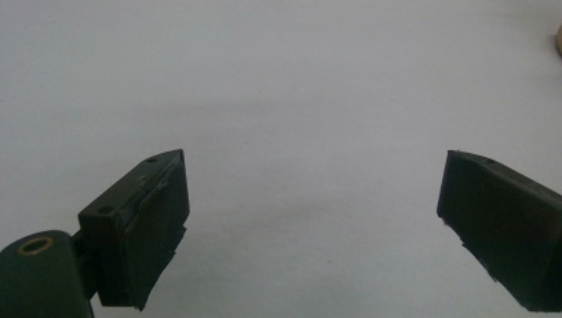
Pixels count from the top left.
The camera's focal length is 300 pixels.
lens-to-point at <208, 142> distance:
15.0 centimeters
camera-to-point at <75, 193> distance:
12.4 centimeters
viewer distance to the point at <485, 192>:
7.9 centimeters
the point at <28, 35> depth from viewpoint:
16.5 centimeters
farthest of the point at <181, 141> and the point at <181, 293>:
the point at <181, 141>
